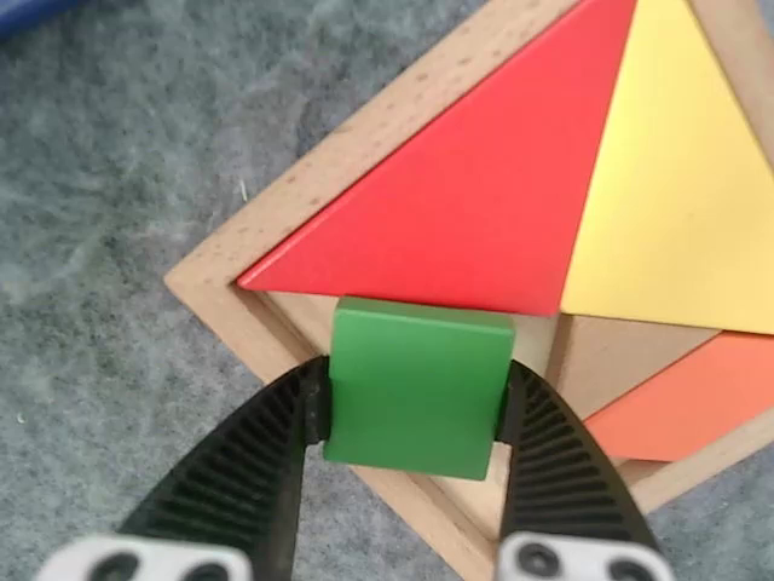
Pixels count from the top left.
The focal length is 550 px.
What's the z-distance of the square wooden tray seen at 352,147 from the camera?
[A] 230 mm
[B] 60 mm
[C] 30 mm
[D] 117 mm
[D] 117 mm
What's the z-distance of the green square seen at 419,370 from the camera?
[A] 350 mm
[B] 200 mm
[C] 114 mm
[C] 114 mm
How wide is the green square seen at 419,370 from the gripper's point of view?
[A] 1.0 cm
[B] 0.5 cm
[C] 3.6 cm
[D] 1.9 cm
[C] 3.6 cm
